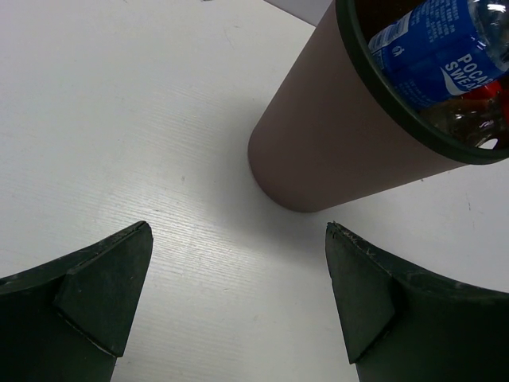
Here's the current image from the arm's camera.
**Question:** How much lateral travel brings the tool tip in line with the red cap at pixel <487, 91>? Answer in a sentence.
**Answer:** That's 20.6 cm to the right.

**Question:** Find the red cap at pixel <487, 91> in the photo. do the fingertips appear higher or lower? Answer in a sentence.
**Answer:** The fingertips are lower in the photo.

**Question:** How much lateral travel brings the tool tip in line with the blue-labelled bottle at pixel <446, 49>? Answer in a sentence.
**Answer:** That's 11.8 cm to the right.

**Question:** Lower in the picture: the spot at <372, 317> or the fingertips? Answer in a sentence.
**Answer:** The spot at <372, 317> is lower in the picture.

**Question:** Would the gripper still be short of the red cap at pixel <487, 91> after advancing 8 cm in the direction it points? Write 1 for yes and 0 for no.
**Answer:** 1

